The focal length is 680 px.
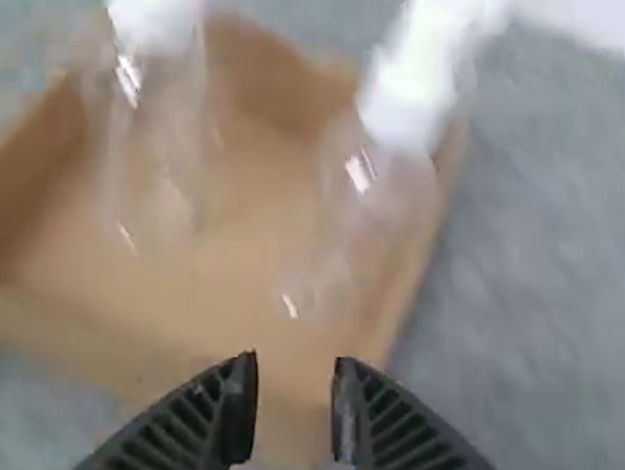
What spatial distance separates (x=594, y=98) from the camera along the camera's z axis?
0.374m

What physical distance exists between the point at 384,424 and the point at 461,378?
0.169m

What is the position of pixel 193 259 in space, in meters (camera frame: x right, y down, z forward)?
(-0.049, 0.010, 0.283)

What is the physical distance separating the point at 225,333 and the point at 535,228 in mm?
154

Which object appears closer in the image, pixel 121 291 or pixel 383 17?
pixel 121 291

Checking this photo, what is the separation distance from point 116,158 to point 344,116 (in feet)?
0.335

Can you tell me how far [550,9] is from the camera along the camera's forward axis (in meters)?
0.413

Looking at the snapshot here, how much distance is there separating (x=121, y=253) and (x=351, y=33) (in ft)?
0.611

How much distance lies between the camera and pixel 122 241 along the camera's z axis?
280 mm

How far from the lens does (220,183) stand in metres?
0.304

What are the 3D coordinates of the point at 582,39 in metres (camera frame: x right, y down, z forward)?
(0.159, -0.115, 0.400)

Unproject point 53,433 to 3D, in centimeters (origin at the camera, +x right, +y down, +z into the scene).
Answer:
(-8.8, 6.7, 23.3)

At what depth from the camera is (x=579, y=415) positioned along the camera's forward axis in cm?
26.9

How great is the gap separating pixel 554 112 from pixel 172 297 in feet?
0.740

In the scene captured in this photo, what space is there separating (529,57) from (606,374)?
18.7 cm

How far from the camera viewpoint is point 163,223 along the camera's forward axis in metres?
0.287

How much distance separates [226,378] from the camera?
0.119 m

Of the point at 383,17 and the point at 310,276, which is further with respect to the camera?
the point at 383,17

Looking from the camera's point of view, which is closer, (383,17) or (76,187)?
(76,187)

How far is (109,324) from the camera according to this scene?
26.2 cm

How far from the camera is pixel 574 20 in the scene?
16.34 inches
